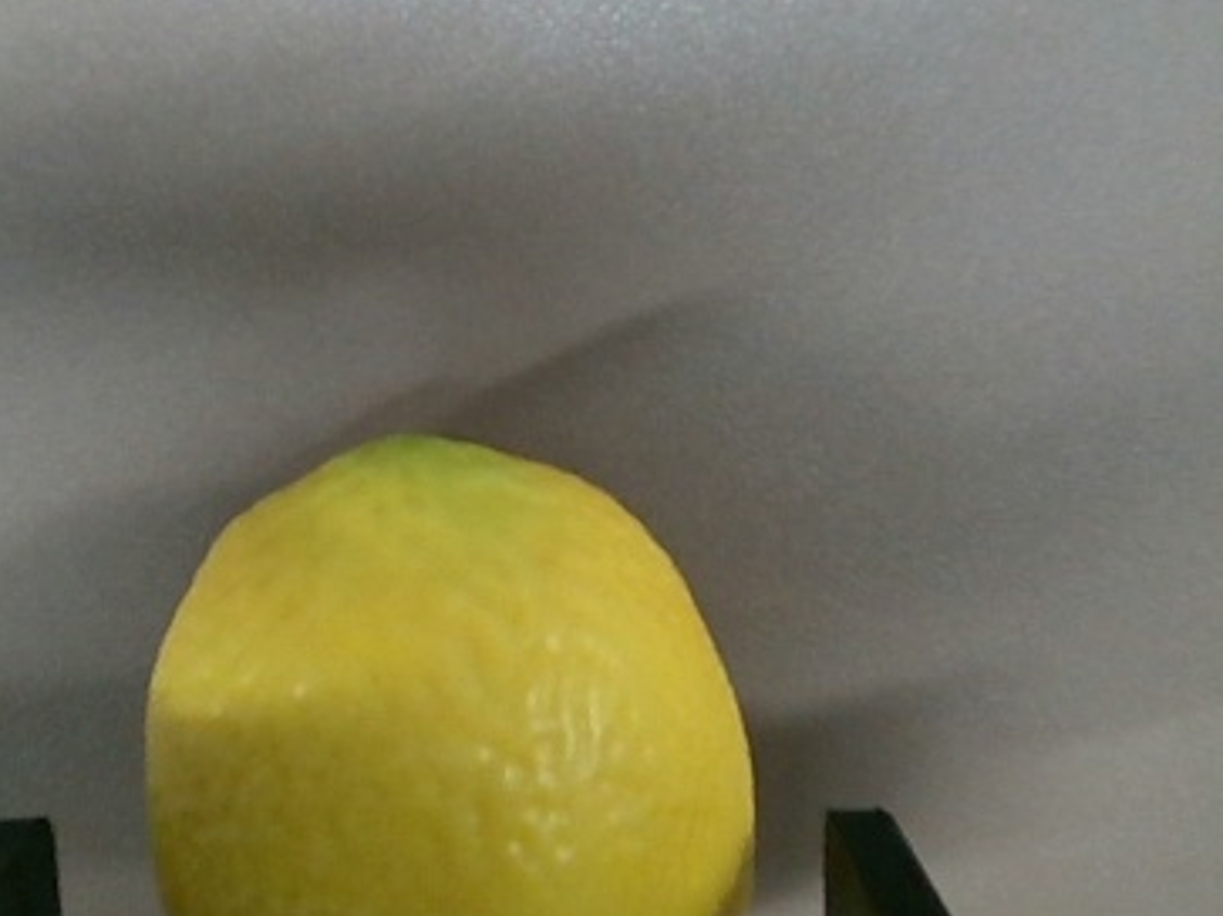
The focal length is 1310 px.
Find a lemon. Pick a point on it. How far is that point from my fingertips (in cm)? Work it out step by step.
Where the fingertips would meet: at (444, 833), depth ≈ 16.4 cm
Lemon: at (449, 776), depth ≈ 12.4 cm
Forward = object depth - fingertip depth = 12.4 - 16.4 = -4.0 cm
Right of the fingertips ≈ 0.3 cm
Down from the fingertips ≈ -2.0 cm
Total distance = √(forward² + right² + down²) = √((-4.0)² + 0.3² + (-2.0)²) = 4.5 cm
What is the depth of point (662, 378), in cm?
16.0
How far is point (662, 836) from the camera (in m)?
0.130
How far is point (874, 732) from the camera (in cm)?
17.1
